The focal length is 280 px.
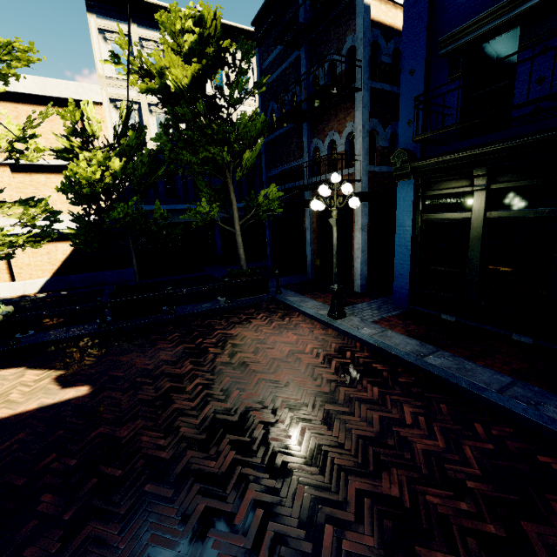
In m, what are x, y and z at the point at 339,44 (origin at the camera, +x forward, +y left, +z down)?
(9.23, -2.03, -7.75)

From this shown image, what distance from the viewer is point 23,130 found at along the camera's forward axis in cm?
666

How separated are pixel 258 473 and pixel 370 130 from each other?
32.0 ft

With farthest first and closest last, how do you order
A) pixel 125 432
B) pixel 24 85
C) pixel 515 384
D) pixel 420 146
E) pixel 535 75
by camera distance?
1. pixel 24 85
2. pixel 420 146
3. pixel 535 75
4. pixel 515 384
5. pixel 125 432

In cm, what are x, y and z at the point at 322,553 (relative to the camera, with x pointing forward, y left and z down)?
(240, -38, 238)

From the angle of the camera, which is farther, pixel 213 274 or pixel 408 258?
pixel 213 274

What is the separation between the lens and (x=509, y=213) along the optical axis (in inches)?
223

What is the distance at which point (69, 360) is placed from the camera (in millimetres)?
6184

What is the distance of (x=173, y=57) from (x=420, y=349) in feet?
28.5

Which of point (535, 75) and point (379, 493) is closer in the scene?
point (379, 493)

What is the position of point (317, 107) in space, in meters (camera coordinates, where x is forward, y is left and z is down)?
(9.65, -1.34, -5.92)

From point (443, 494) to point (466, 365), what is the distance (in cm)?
269

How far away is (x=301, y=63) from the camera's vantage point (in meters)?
10.9

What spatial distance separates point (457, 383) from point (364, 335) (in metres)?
2.13

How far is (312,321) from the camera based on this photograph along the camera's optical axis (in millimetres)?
7719

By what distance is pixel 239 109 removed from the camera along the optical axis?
17.0 meters

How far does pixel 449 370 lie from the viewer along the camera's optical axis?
4785 millimetres

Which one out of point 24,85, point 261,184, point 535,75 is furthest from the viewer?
point 261,184

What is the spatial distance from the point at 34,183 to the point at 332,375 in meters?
15.2

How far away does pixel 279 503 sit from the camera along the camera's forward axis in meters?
2.85

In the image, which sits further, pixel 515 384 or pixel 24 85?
pixel 24 85

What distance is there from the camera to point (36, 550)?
254 cm

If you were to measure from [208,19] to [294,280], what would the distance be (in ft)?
28.8
